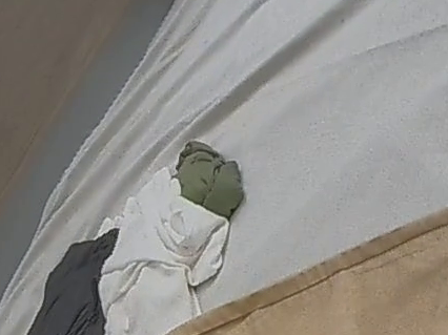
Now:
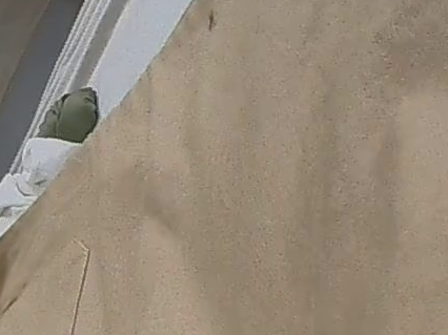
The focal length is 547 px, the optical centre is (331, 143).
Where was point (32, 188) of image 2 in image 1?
[181, 255]
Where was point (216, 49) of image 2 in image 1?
[427, 283]
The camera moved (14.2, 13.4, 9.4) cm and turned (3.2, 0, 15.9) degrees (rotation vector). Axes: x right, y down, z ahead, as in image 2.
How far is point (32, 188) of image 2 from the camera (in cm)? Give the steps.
Match in image 1: (181, 255)
Lens distortion: too large to triangulate
Depth ≈ 42.9 cm
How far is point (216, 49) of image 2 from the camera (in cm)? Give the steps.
Match in image 1: (427, 283)
Lens distortion: small
Without the rotation = (427, 283) rotated by (-3.2, 0, -15.9) degrees = (468, 283)
Parallax in x = 468 − 216 = 252 px
Pixels from centre = 468 − 331 = 137 px
Depth = (focal length × move right − pixels from centre × move ahead) ÷ parallax = (547 × 14.2 − 137 × 9.4) ÷ 252 = (7767.4 − 1287.8) ÷ 252 = 6479.6 ÷ 252 = 25.7 cm
